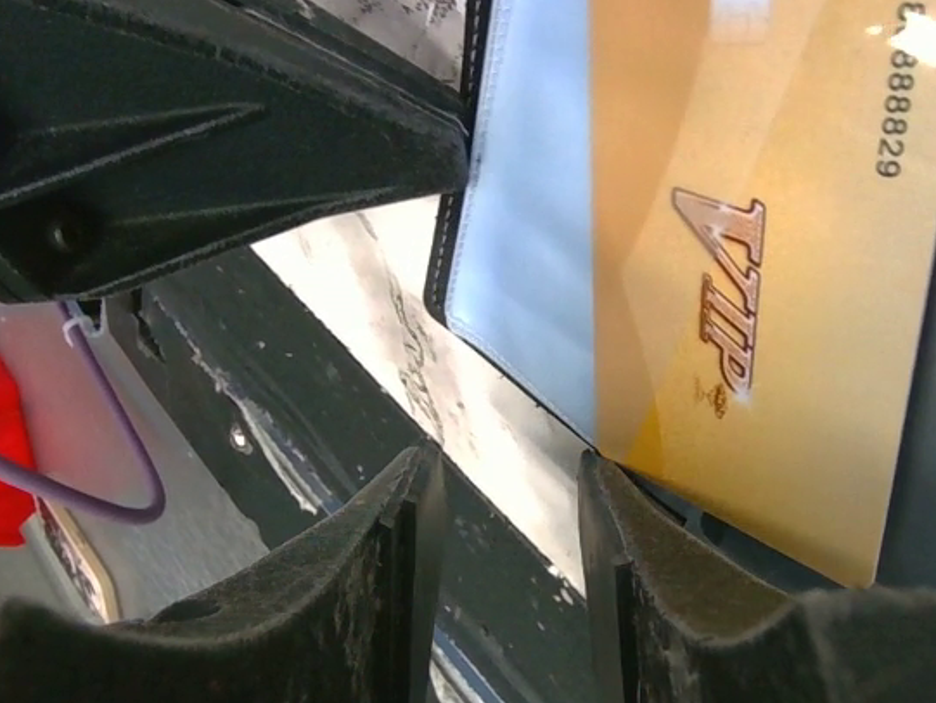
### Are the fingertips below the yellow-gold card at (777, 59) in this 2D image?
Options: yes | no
yes

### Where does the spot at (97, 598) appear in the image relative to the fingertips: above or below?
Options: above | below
below

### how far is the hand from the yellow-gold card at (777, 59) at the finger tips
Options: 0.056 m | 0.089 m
0.089 m

